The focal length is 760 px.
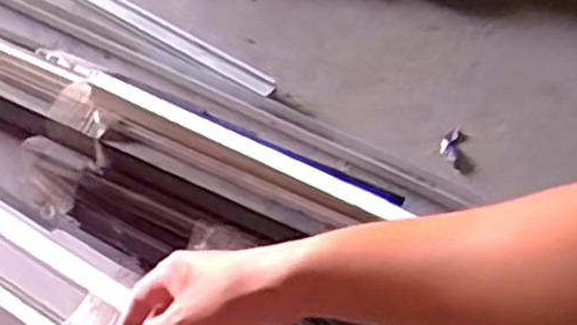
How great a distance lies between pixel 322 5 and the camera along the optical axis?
3.743 feet

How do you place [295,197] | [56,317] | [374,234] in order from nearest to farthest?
[374,234] < [56,317] < [295,197]

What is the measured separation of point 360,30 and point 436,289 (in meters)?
0.70

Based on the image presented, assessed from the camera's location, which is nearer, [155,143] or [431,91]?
[155,143]

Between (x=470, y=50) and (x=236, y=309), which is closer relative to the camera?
(x=236, y=309)

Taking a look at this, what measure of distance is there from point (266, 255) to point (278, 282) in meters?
0.03

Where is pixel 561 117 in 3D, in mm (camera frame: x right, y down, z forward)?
(371, -62, 1060)

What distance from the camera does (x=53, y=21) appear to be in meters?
1.10

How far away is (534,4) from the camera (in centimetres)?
114.4

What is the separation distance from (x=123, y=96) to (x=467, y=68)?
519 mm

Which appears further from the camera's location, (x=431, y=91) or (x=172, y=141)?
(x=431, y=91)

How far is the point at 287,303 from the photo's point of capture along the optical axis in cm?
49.2

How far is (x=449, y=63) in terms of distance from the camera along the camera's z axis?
43.14 inches

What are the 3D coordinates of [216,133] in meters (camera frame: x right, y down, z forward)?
(-0.075, -0.030, 0.791)

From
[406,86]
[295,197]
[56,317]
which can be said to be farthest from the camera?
[406,86]

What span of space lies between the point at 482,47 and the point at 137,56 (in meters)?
0.50

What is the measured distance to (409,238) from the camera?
1.573 feet

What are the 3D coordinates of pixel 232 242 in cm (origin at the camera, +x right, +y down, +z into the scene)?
(-5.7, 8.1, 77.8)

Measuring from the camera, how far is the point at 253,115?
3.295 feet

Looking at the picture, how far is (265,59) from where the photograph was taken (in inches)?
41.70

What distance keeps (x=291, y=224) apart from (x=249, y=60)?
34.5 cm

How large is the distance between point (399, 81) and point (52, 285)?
56.5 cm

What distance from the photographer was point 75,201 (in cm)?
82.3
